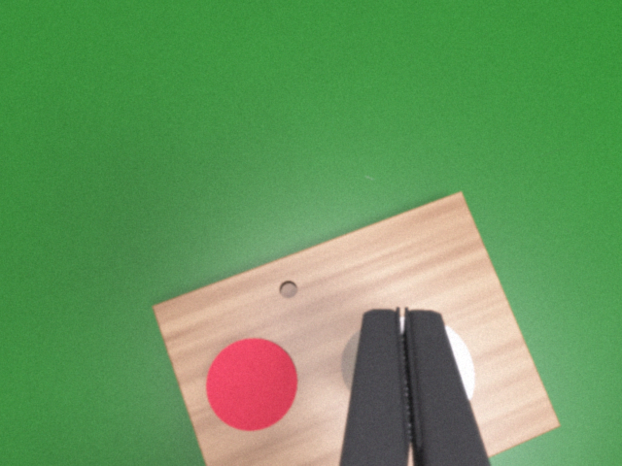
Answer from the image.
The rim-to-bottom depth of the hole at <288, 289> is 1.2 centimeters.
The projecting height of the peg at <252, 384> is 0.9 centimeters.
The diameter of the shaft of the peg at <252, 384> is 2.8 centimeters.
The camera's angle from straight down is 10°.
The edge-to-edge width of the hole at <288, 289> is 0.6 centimeters.
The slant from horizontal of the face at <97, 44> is 0°.
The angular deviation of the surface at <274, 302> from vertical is 90°.
